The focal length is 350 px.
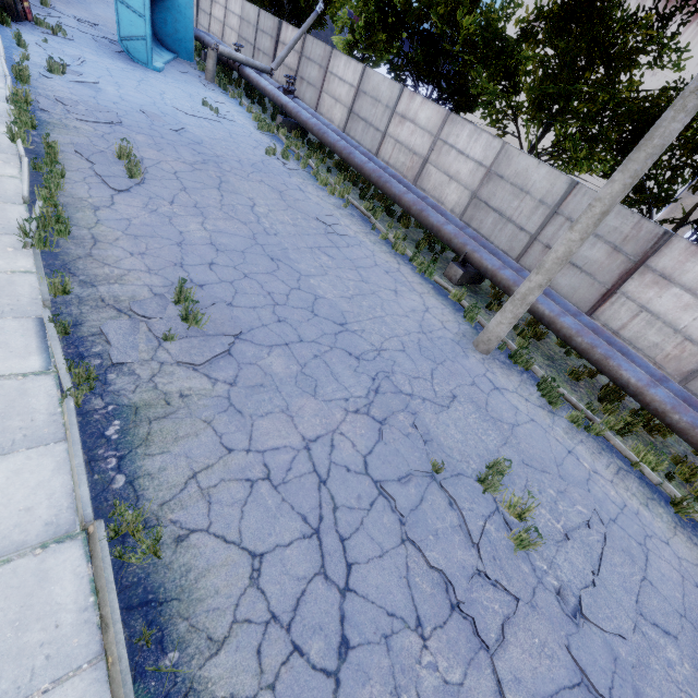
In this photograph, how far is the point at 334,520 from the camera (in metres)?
4.10

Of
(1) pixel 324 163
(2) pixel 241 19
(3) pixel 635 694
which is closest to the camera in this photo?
(3) pixel 635 694

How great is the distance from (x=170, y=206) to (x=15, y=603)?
7434 millimetres

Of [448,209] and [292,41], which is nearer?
[448,209]

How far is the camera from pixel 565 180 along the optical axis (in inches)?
421

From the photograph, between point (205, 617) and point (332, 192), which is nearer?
point (205, 617)

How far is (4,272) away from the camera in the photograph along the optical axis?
488cm

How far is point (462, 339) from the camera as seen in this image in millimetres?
8531

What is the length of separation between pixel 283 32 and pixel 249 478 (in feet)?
85.7

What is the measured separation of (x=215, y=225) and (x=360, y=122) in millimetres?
12604

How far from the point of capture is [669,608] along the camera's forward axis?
5031 millimetres

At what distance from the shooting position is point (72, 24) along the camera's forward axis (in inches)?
646

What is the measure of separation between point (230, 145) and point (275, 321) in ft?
31.3

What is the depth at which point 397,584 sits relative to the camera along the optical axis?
152 inches

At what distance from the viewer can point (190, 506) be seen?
11.9 feet

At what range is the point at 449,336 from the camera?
840 centimetres

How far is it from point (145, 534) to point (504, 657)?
3.90 m

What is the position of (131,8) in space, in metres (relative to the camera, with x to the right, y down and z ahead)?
(-9.03, -14.14, 14.48)

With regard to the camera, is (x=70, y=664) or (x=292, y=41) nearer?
(x=70, y=664)

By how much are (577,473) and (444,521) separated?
11.4 ft

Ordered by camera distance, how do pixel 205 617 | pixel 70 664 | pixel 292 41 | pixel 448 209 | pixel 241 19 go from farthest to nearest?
pixel 241 19 → pixel 292 41 → pixel 448 209 → pixel 205 617 → pixel 70 664

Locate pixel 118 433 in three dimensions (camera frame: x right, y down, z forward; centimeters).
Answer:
(-257, 94, 389)

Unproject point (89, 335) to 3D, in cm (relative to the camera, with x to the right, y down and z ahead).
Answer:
(-346, -18, 466)
